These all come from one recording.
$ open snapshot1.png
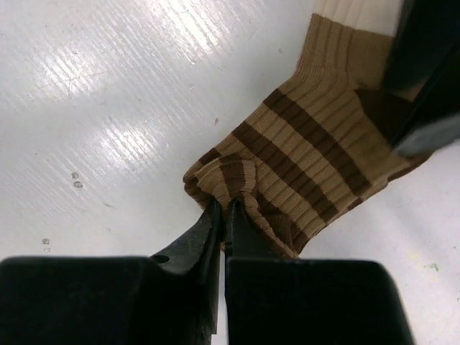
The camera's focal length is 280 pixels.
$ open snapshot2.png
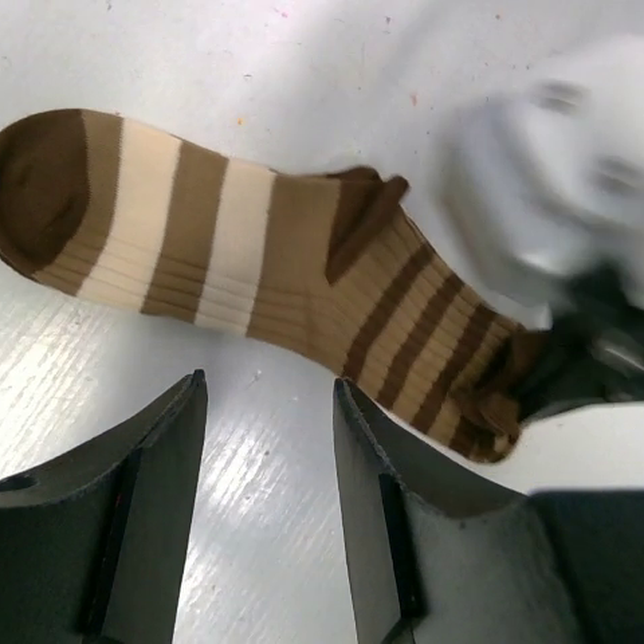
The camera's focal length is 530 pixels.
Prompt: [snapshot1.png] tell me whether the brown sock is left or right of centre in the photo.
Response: right

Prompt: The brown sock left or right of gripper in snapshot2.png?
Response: left

